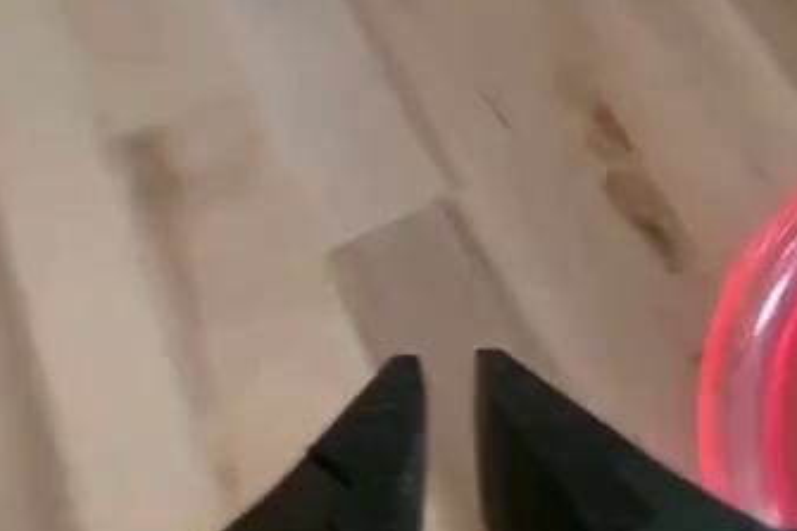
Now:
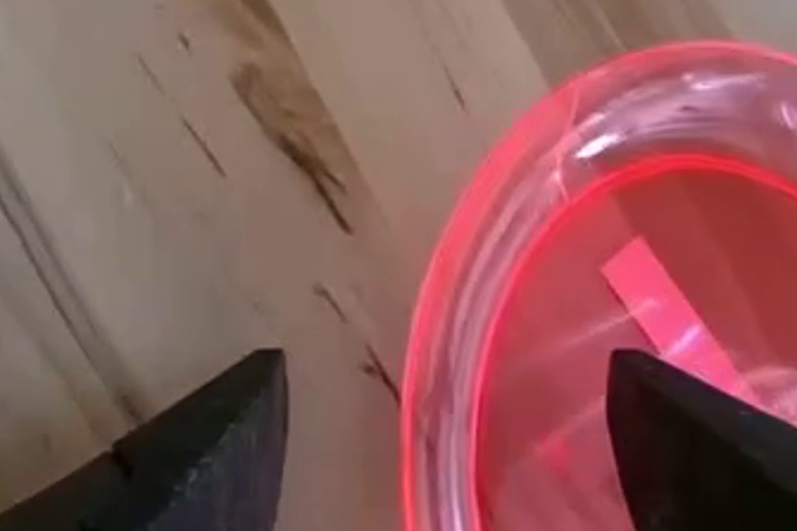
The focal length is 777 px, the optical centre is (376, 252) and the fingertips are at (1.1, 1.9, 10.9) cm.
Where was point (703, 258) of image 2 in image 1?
out of view
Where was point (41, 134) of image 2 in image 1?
[498, 230]
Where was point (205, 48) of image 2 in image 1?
[584, 168]
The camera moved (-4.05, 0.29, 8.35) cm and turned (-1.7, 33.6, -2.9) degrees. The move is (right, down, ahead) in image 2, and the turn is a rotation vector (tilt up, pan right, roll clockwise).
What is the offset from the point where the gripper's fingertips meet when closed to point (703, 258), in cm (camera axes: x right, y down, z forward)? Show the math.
Match in image 1: out of view, so can't triangulate
Estimated depth ≈ 14.6 cm
Right of the camera = (x − centre x) × depth ÷ focal length = (703 − 376) × 14.6 ÷ 777 = 6.1 cm
Down from the camera = (y − centre y) × depth ÷ focal length = (258 − 252) × 14.6 ÷ 777 = 0.1 cm
From the fingertips = (right, down, depth) − fingertips = (6.1, 0.1, 14.6) − (1.1, 1.9, 10.9) = (5.0, -1.8, 3.7) cm
If I closed now, would that point be between the fingertips? no
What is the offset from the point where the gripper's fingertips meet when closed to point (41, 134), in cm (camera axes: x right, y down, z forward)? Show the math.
Match in image 1: (498, 230)
Lens distortion: small
With the camera's turn undone = (498, 230) rotated by (1.7, -33.6, 2.9) degrees = (21, 197)
Disparity in y = 197 − 134 = 63 px
Pixels from centre = 197 − 252 = -55 px
Depth = (focal length × move down − pixels from centre × move ahead) ÷ disparity = (777 × 0.29 − (-55) × 8.35) ÷ 63 = (225.33 − (-459.25)) ÷ 63 = 684.58 ÷ 63 = 10.9 cm
Right of the camera = (x − centre x) × depth ÷ focal length = (41 − 376) × 10.9 ÷ 777 = -4.7 cm
Down from the camera = (y − centre y) × depth ÷ focal length = (134 − 252) × 10.9 ÷ 777 = -1.7 cm
From the fingertips = (right, down, depth) − fingertips = (-4.7, -1.7, 10.9) − (1.1, 1.9, 10.9) = (-5.8, -3.6, 0.0) cm
If I closed now, would that point be between the fingertips? no
